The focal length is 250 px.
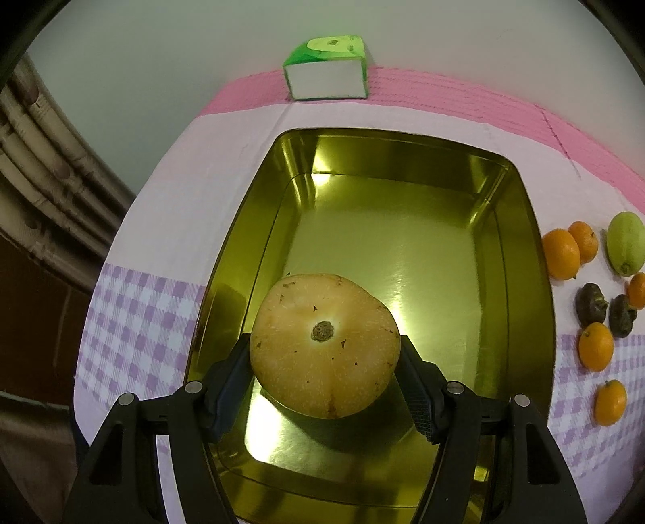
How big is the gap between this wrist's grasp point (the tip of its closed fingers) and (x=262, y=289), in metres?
0.055

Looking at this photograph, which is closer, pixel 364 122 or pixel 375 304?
pixel 375 304

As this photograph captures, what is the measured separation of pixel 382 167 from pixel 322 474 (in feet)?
0.701

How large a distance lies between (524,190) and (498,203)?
0.128 ft

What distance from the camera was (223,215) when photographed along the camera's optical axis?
0.193 metres

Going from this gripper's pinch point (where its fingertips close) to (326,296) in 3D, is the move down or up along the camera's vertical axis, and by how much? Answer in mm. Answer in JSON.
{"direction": "up", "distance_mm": 25}

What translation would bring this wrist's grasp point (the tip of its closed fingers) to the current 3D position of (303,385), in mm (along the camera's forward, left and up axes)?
(-47, 7, -6)

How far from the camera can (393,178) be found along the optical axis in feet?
0.596

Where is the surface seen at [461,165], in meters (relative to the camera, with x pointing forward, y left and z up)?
(0.148, -0.101, 0.079)

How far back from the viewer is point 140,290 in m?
0.176

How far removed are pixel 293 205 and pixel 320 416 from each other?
5.83 inches

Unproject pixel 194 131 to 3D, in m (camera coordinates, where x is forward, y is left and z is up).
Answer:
(0.269, 0.178, 0.196)

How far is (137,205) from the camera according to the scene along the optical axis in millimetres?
224

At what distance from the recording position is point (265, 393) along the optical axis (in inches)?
5.29

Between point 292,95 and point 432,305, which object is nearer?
point 432,305

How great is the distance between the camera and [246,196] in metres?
0.132

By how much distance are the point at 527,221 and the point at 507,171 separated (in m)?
0.043

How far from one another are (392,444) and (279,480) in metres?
0.072

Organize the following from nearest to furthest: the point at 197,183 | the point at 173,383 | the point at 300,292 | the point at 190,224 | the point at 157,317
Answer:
the point at 300,292
the point at 173,383
the point at 157,317
the point at 190,224
the point at 197,183

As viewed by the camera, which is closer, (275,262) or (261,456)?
(261,456)

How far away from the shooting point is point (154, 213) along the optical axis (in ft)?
0.693

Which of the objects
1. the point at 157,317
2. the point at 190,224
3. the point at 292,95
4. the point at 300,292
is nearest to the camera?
the point at 300,292

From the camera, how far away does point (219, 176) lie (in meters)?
0.215

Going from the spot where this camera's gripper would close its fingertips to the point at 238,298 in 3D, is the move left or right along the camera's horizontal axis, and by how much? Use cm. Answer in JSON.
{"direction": "left", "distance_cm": 5.0}

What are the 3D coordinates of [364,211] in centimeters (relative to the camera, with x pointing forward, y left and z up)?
(17.6, -3.0, 4.5)

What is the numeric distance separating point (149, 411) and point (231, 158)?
0.236m

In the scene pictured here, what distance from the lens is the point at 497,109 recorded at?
22.6 centimetres
